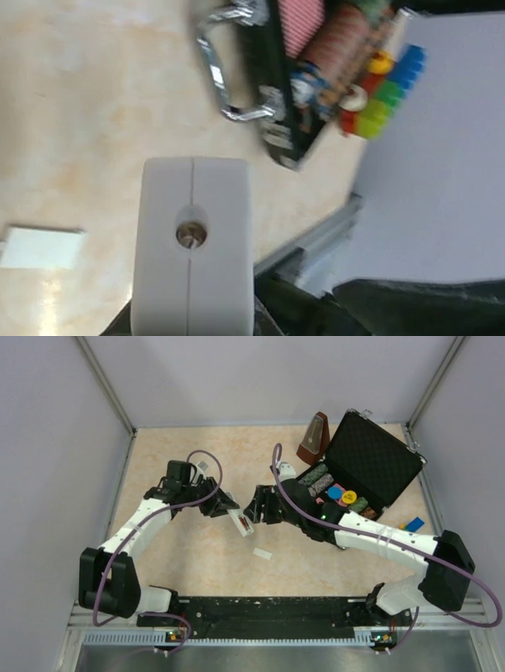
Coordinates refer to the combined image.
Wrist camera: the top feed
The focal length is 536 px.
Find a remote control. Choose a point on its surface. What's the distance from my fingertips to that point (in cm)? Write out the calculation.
Where the fingertips would meet: pixel (195, 306), depth ≈ 14.9 cm
Remote control: pixel (194, 274), depth ≈ 9.3 cm
Ahead = object depth - fingertip depth = 9.3 - 14.9 = -5.6 cm
Right of the fingertips ≈ 0.0 cm
Down from the fingertips ≈ -1.3 cm
Total distance = √(ahead² + right² + down²) = √((-5.6)² + 0.0² + (-1.3)²) = 5.7 cm
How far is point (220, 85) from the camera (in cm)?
37.7
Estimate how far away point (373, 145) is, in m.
0.828
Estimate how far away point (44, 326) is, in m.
0.348
